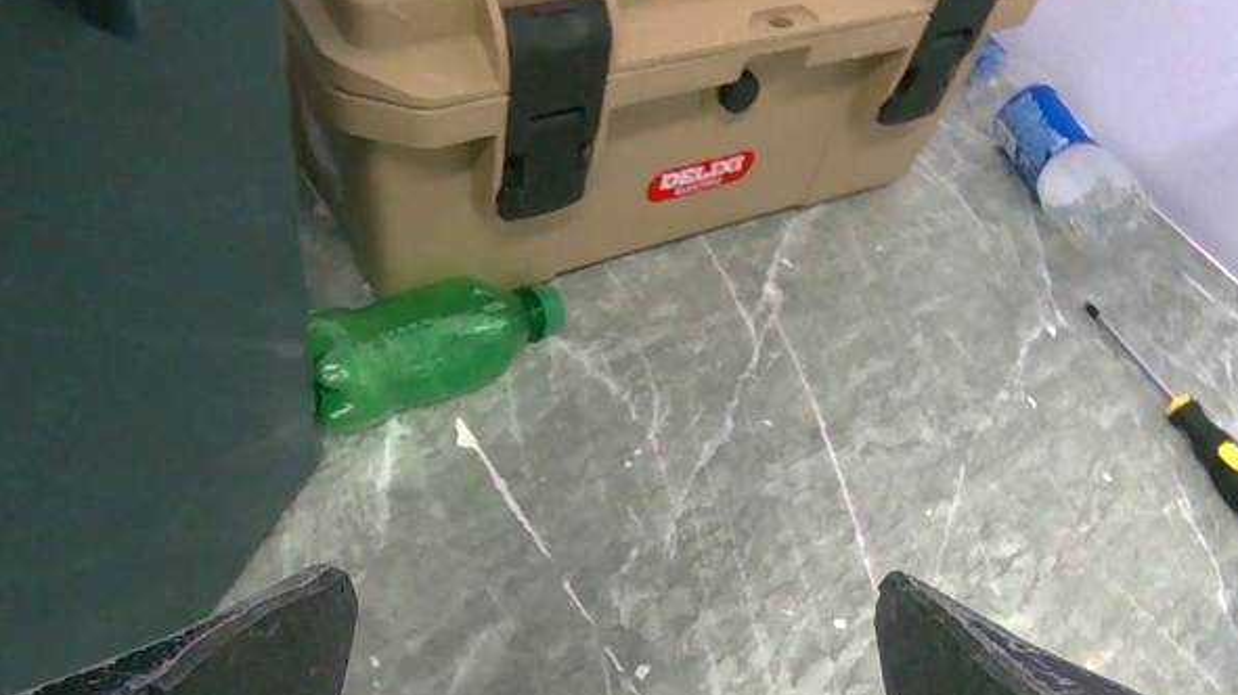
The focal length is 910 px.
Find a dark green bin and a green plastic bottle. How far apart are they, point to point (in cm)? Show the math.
Dark green bin: at (15, 329), depth ≈ 22.1 cm
Green plastic bottle: at (417, 350), depth ≈ 46.9 cm
Gap in the image plane ≈ 4.7 cm
Depth gap = 46.9 − 22.1 = 24.8 cm
Total distance = √(gap in the image plane² + depth gap²) = √(4.7² + 24.8²) = 25.2 cm
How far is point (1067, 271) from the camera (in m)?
0.68
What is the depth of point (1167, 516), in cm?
56.7
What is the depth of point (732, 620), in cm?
47.3
